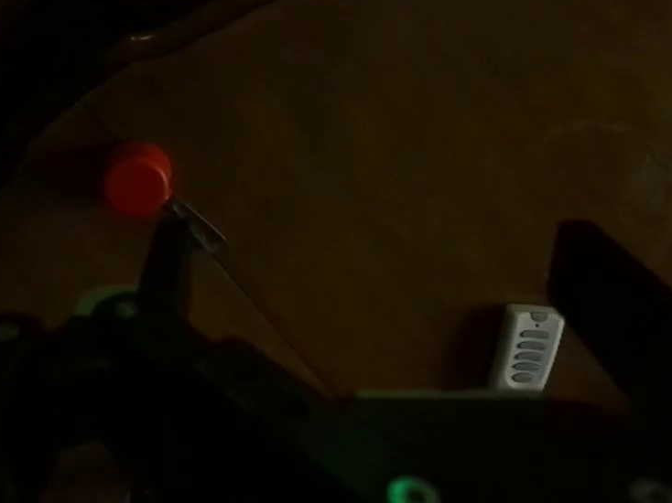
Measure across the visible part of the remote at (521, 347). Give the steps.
Actual span ≈ 5.0 cm
Edges: (499, 342), (554, 355)
Span in the image = √((554 − 499)² + (355 − 342)²) = 57 px
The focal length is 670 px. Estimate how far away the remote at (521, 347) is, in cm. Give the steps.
Distance from the camera = focal length × actual span ÷ span in the image = 670 × 5.0 ÷ 57 = 58.8 cm
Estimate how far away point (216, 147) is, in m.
0.549
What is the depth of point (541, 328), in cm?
59.6
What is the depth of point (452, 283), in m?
0.596
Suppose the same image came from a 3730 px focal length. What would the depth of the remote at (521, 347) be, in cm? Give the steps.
Distance from the camera = focal length × actual span ÷ span in the image = 3730 × 5.0 ÷ 57 = 327.2 cm
